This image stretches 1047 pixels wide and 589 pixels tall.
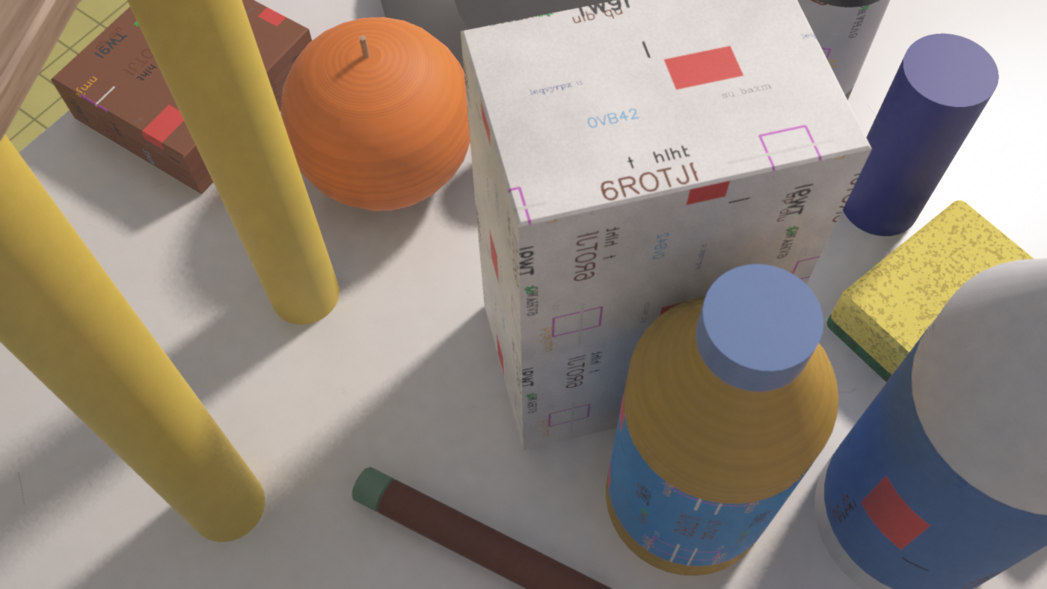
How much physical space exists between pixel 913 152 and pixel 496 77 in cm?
19.2

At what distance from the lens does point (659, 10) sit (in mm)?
291

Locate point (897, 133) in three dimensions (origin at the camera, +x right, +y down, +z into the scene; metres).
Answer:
(0.140, -0.060, 0.394)

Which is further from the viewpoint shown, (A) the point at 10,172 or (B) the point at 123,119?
(B) the point at 123,119

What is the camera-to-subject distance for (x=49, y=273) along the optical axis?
0.223 m

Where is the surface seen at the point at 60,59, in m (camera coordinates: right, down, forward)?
(-0.656, -0.334, 1.496)

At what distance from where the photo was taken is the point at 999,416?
25.9 centimetres

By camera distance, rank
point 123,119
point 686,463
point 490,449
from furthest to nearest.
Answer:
point 123,119 > point 490,449 > point 686,463

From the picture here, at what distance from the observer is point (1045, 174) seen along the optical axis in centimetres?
46.2

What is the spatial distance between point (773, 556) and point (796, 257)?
0.128m

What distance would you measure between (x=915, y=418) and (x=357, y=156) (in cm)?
22.2

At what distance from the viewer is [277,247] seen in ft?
1.233

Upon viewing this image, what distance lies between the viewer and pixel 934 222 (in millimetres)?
420

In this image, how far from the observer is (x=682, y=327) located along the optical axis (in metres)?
0.291

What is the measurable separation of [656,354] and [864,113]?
0.238 meters

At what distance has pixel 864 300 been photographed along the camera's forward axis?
404 millimetres

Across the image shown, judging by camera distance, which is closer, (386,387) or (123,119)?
(386,387)
